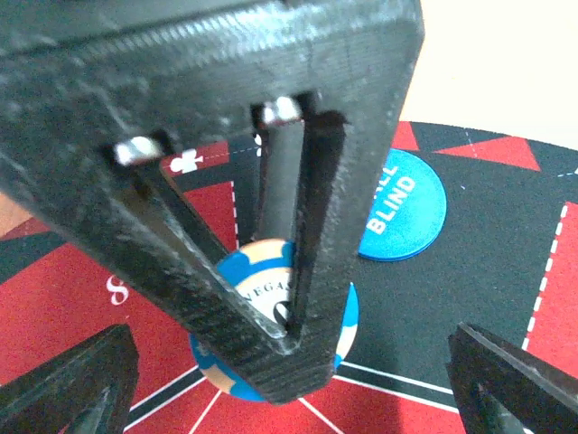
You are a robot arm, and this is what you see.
**Which way is the blue disc at pixel (406, 219) from the gripper, left or right?**
With the gripper as reference, the blue disc at pixel (406, 219) sits to the right.

**Looking down the gripper's axis, how far ahead of the tips is the blue disc at pixel (406, 219)?**
Along the gripper's pointing direction, the blue disc at pixel (406, 219) lies ahead of the fingertips by 0.054 metres.

